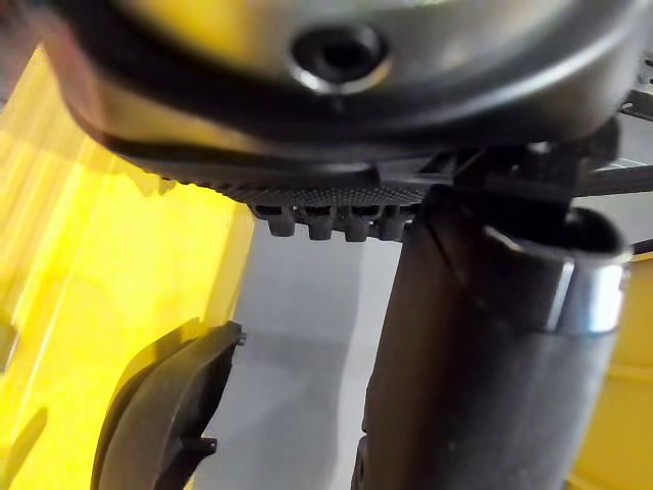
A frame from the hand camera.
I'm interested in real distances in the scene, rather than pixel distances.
[request] How far is it from point (160, 49) over to point (366, 453)? A rough figure will do.
[reply] 4 in
[request] What's the range from the camera to point (366, 453)? A rough figure will do.
[reply] 3 in
[request] Any idea how far point (358, 82) is from point (619, 276)? A rough figure will do.
[reply] 2 in
